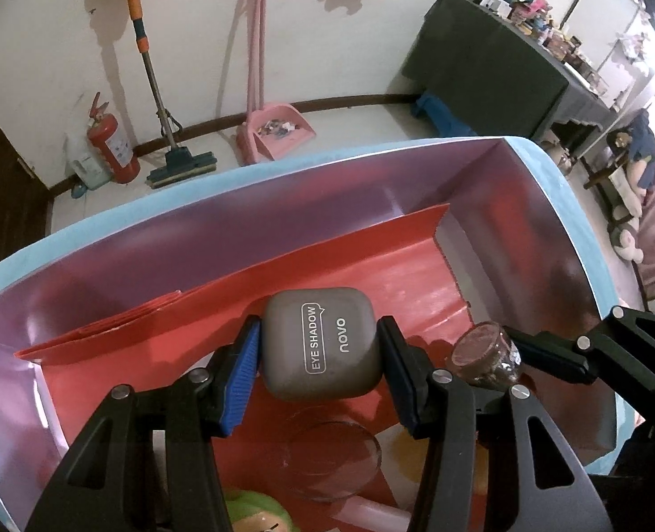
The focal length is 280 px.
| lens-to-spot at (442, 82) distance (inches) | 37 |
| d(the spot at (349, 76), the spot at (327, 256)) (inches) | 49 |
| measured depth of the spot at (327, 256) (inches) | 5 |
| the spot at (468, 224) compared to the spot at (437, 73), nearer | spot at (468, 224) |
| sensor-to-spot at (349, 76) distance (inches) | 41 |
